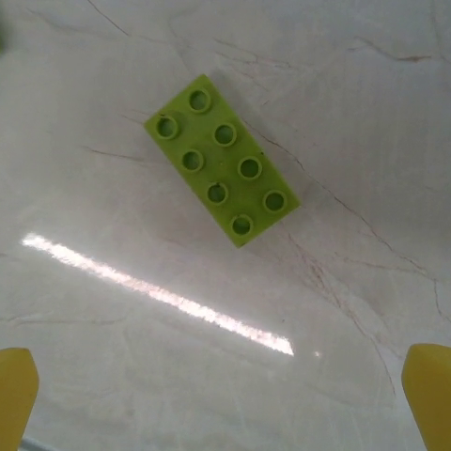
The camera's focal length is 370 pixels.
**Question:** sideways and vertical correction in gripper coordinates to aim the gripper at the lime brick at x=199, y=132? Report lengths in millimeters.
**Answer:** 7 mm left; 42 mm up

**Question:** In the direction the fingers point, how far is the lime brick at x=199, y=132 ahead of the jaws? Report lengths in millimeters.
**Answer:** around 78 mm

